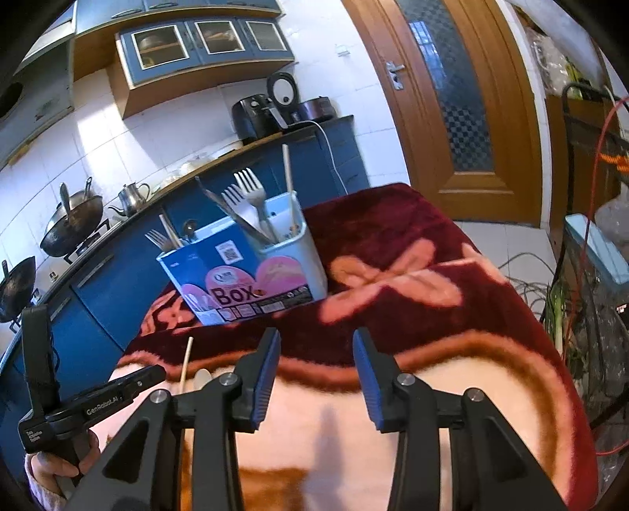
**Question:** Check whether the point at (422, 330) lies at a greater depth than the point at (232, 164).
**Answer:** Nope.

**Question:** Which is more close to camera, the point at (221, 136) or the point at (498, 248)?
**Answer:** The point at (498, 248).

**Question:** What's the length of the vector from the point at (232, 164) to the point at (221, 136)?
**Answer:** 25.5 inches.

